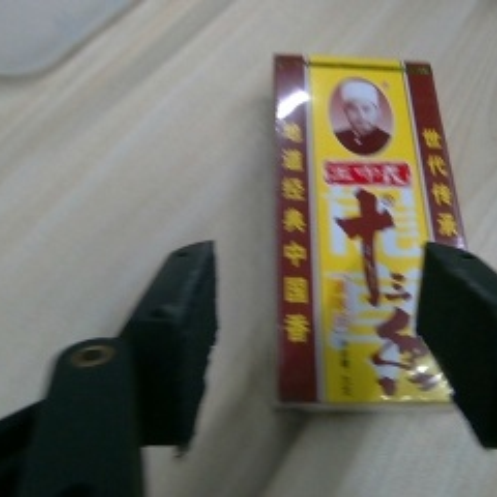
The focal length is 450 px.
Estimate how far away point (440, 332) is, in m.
0.090
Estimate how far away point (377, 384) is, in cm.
12.0
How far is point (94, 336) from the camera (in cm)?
14.1
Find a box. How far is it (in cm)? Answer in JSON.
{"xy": [365, 191], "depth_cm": 14.3}
